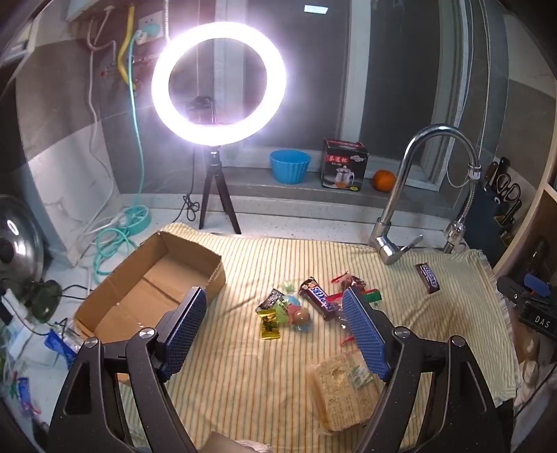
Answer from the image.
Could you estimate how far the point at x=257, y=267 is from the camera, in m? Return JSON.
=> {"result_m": 0.410}
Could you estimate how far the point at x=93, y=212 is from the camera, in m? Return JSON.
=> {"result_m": 0.483}
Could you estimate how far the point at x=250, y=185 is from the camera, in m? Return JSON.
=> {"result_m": 0.566}
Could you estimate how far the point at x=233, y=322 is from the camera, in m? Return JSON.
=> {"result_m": 0.319}
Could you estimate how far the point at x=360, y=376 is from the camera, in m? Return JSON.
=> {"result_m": 0.223}
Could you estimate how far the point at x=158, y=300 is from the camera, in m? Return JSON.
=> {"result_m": 0.329}
